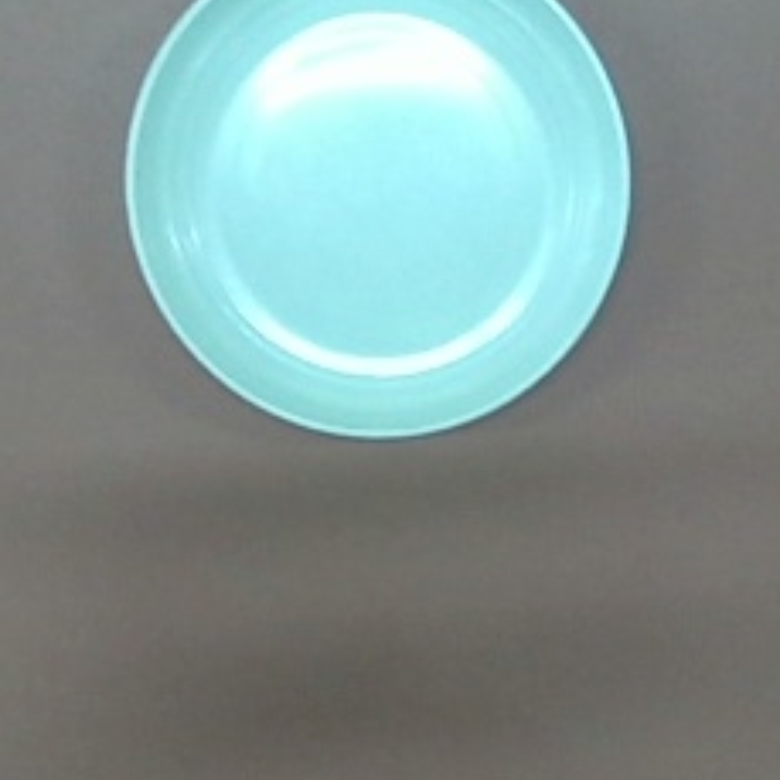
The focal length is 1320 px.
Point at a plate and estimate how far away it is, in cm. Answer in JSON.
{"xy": [379, 165], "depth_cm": 53.3}
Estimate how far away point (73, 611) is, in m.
0.58
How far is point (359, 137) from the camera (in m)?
0.53
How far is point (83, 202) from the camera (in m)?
0.54
